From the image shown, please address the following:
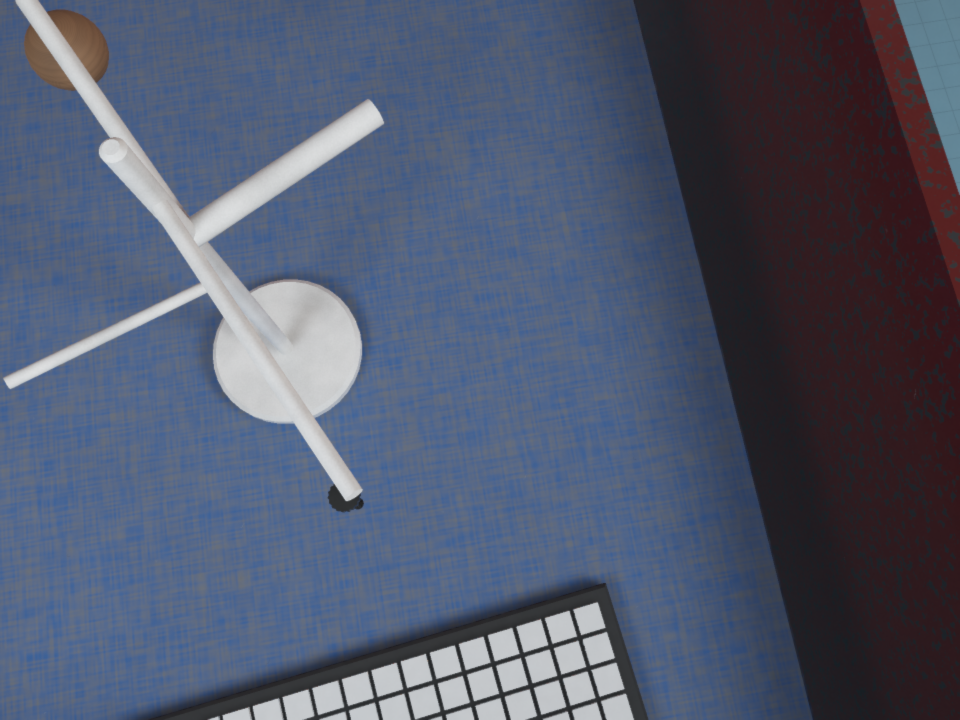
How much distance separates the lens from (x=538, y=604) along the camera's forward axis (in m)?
0.54

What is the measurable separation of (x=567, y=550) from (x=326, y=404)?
19.0 centimetres

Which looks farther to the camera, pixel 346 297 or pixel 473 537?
pixel 346 297

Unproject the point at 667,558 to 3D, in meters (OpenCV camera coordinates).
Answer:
(0.125, 0.132, 0.556)

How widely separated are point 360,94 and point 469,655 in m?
0.42

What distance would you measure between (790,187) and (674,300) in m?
0.13

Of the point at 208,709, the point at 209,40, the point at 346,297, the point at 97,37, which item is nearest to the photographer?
the point at 97,37

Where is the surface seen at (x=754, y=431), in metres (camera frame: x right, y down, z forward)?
(0.259, 0.068, 0.787)

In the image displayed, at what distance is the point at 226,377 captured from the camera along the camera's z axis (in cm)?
57.1

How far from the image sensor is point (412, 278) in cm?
60.4

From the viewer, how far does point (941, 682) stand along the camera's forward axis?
0.53 metres

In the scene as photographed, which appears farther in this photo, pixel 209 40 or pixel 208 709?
pixel 209 40

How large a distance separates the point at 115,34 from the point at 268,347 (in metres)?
0.29

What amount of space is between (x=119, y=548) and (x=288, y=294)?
20.4 centimetres

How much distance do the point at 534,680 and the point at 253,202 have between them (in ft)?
1.10

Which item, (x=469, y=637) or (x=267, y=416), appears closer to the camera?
(x=469, y=637)

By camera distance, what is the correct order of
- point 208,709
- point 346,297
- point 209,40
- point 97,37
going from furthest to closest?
point 209,40
point 346,297
point 208,709
point 97,37

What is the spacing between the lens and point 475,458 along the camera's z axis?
57.2 cm

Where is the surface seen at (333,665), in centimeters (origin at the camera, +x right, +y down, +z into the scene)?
(-9.3, 19.3, 52.7)

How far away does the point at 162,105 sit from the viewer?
638mm

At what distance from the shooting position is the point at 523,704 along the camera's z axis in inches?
20.37

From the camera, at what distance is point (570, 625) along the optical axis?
1.735ft

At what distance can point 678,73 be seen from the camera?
83.4 centimetres
